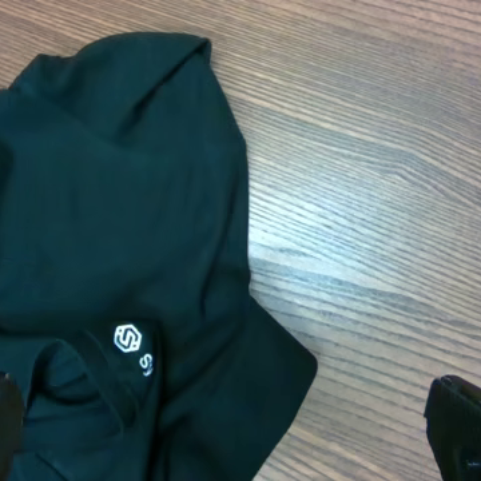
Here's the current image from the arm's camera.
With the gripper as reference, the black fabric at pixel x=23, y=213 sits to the left.
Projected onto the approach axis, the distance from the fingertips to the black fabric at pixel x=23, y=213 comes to 25.1cm.
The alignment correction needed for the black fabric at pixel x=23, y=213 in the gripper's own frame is 16.2cm left and 5.4cm down.
